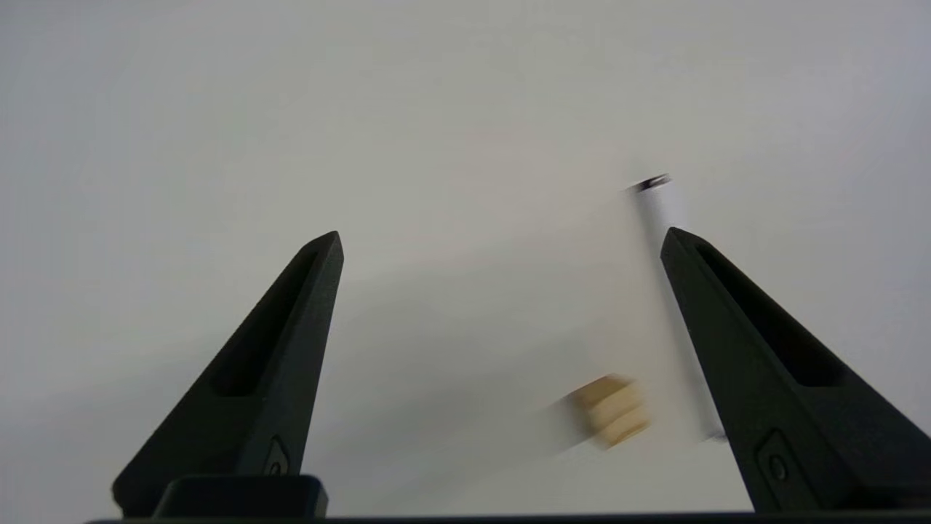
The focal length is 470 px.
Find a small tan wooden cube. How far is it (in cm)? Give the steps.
Position in the image: (609, 401)
Opposite edges: (597, 380), (627, 437)
Size in pixels = √((627 - 597)² + (437 - 380)²) = 64 px
Physical size ≈ 3.2 cm
Depth = focal length · physical size / size in pixels = 470 · 3.2 / 64 = 23.5 cm
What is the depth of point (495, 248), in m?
0.255
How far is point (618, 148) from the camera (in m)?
0.276
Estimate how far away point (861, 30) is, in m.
0.325
